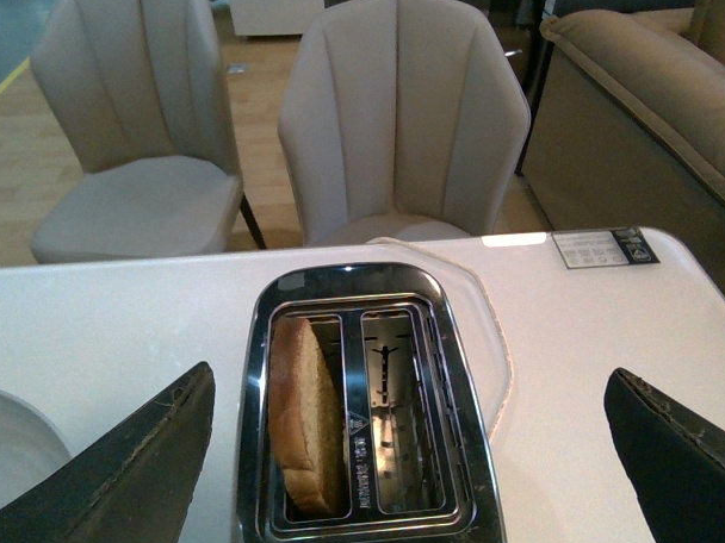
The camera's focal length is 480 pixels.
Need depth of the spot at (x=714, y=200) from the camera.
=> The photo places the spot at (x=714, y=200) at a depth of 101.3 cm.
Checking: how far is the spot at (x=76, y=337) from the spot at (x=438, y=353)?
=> As the crow flies, the spot at (x=76, y=337) to the spot at (x=438, y=353) is 48.0 cm.
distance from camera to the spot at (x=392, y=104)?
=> The spot at (x=392, y=104) lies at roughly 101.5 cm from the camera.
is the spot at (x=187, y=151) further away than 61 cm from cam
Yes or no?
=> Yes.
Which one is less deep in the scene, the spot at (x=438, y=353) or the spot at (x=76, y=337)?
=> Of the spot at (x=438, y=353) and the spot at (x=76, y=337), the one in front from the camera's view is the spot at (x=438, y=353).
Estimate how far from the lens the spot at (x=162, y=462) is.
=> Relative to the camera, the spot at (x=162, y=462) sits at a depth of 7.9 cm.
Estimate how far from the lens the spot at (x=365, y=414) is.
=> The spot at (x=365, y=414) is at a depth of 30.0 cm.
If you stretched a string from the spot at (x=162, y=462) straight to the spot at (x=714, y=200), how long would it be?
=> The Euclidean distance from the spot at (x=162, y=462) to the spot at (x=714, y=200) measures 124.4 cm.
